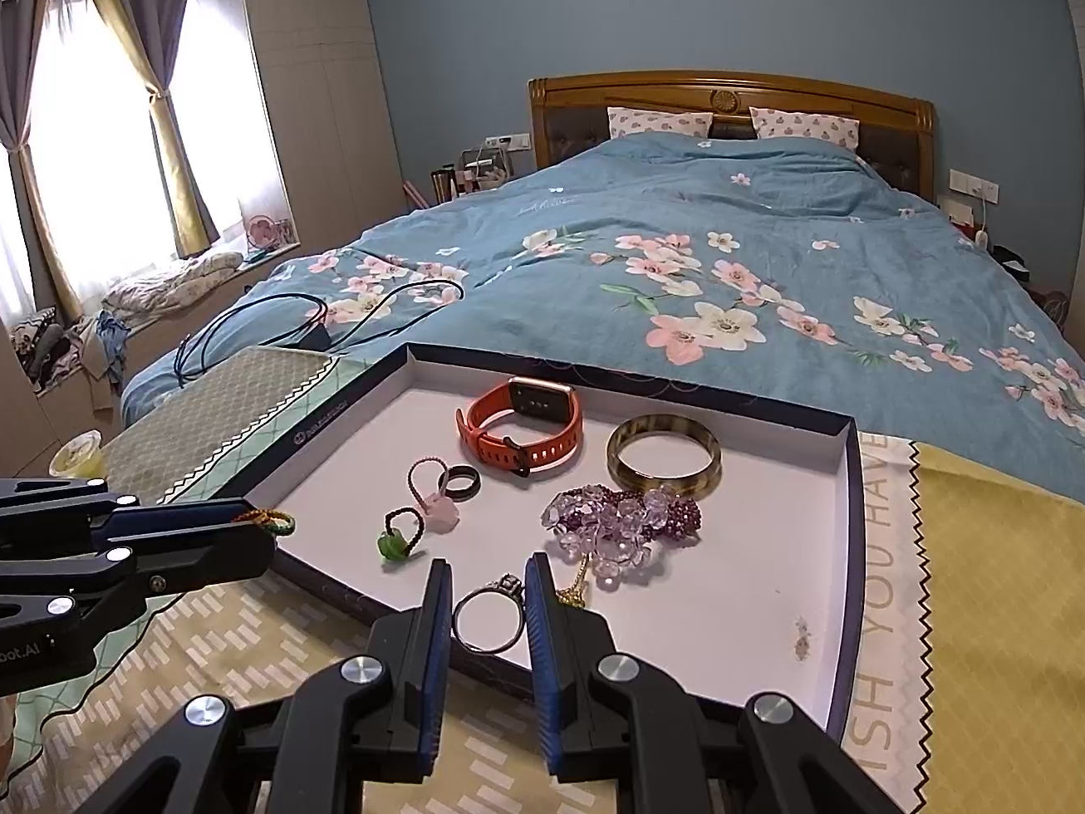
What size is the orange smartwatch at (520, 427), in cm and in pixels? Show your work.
Real size ≈ 6.7 cm
Edge pixels: (475, 454), (575, 395)
Size in pixels = √((575 - 475)² + (454 - 395)²) = 116 px
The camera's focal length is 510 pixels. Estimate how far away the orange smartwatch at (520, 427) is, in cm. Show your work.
Depth = focal length × real size / size in pixels = 510 × 6.7 / 116 = 29.5 cm
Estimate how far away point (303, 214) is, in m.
2.25
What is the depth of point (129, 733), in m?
0.17
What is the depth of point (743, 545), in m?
0.21
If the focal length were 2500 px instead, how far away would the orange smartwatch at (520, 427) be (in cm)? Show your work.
Depth = focal length × real size / size in pixels = 2500 × 6.7 / 116 = 144.4 cm
